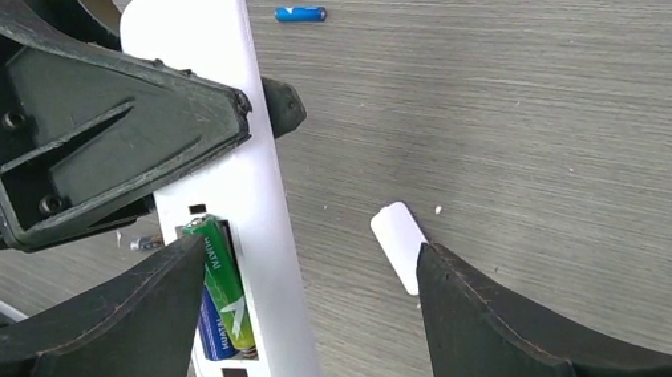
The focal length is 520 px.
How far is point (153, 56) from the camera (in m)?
0.155
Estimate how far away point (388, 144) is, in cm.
35.9
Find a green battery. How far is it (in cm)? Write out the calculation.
Pixel: (225, 284)
Endpoints: (197, 218), (253, 347)
Span in the image = √((253 - 197)² + (347 - 218)²) = 141 px
Real span ≈ 4.3 cm
Distance from the camera = focal length × real span / span in the image = 520 × 4.3 / 141 = 15.9 cm
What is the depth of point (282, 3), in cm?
42.6
